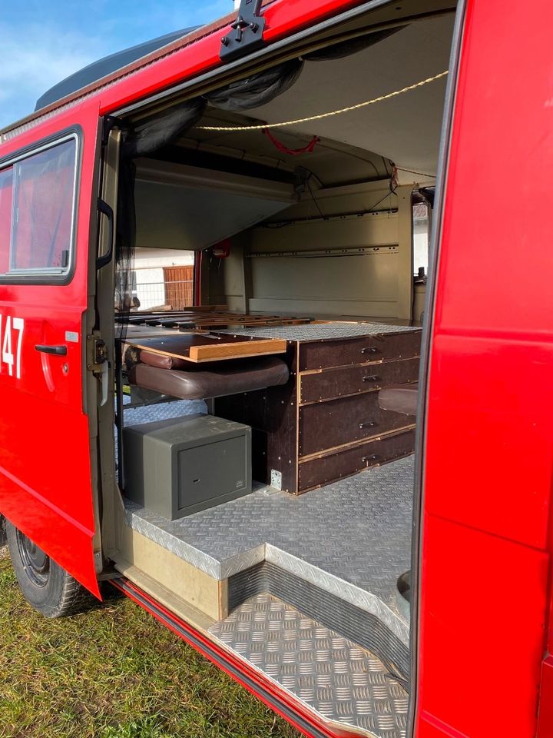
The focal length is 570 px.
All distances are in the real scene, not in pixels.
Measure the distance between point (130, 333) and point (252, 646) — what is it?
2272mm

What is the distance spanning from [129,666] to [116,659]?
9 centimetres

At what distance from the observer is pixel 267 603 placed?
85.8 inches

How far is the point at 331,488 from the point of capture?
2998mm

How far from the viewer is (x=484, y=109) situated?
111cm

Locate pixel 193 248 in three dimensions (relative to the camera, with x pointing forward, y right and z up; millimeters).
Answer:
(5688, -824, 1199)

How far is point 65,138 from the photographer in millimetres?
2410

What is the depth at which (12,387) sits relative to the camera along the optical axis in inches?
112

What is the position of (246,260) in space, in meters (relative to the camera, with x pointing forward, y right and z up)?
(5.92, -0.31, 1.13)

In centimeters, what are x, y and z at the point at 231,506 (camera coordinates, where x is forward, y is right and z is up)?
(268, -21, -65)

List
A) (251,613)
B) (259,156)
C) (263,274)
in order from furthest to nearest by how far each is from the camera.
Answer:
(263,274) > (259,156) > (251,613)

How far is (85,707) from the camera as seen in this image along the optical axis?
7.86 ft

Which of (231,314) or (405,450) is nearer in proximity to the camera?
(405,450)

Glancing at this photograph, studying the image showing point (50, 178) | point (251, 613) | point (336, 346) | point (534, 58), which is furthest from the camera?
point (336, 346)

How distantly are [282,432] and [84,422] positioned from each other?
1.06m

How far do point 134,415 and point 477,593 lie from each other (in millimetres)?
2880

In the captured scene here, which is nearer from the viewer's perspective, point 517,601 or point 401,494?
point 517,601

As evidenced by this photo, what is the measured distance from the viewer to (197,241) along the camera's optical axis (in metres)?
5.48

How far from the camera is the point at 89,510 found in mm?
2340

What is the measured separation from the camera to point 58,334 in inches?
93.7

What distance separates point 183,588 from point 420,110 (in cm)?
243

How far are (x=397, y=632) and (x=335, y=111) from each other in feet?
7.42
